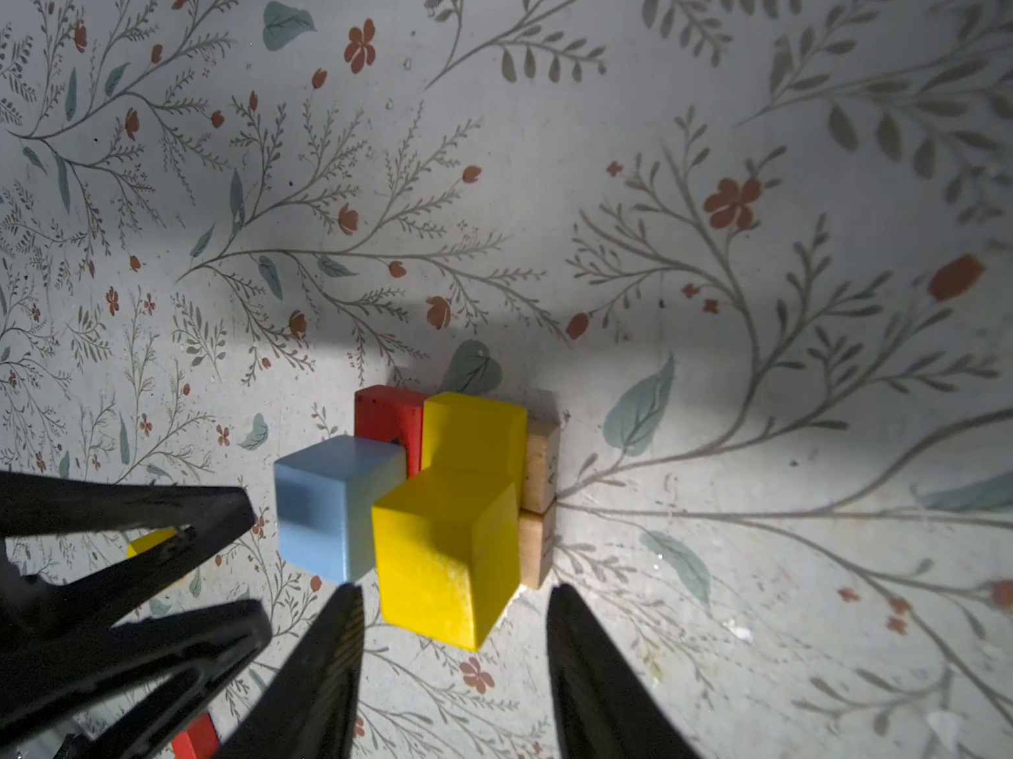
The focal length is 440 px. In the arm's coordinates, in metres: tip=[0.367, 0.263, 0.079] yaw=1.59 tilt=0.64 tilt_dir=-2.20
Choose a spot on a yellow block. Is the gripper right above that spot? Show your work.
Yellow block: pixel (446, 520)
Where the gripper would land: (474, 582)
Offset right in the image ~ -0.007 m
Offset up in the image ~ 0.013 m
Image right, in the arm's axes = (cos(yaw), sin(yaw)) = (cos(1.59), sin(1.59)) = (-0.019, 1.000)
Image up, in the arm's axes = (-sin(yaw), cos(yaw)) = (-1.000, -0.019)
Move = offset right * image right + offset up * image up = -0.007 * (-0.019, 1.000) + 0.013 * (-1.000, -0.019) = (-0.013, -0.007) m
Target = tip + move = (0.367, 0.263) + (-0.013, -0.007) = (0.354, 0.256) m
Length of the move = sqrt((-0.013)**2 + (-0.007)**2) = 0.015 m
Lined up (within 0.02 m)? 0.015 < 0.02, so yes
